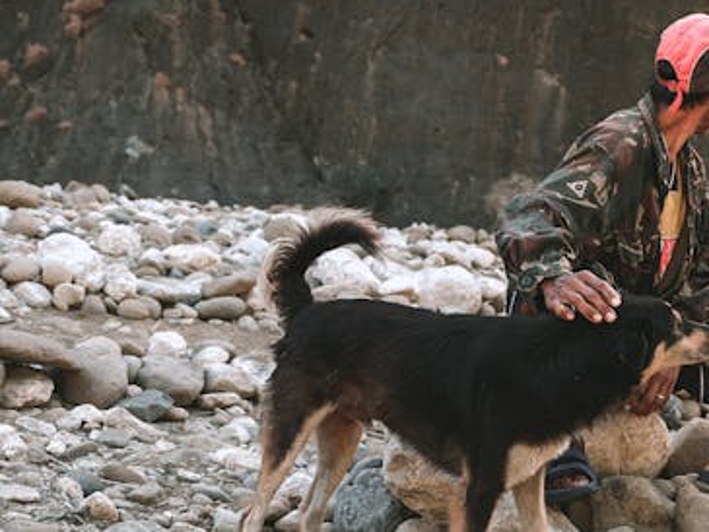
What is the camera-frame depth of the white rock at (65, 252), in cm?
744.5
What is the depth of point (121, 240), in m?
8.578
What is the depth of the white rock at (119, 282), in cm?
715.6
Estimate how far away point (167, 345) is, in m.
6.422
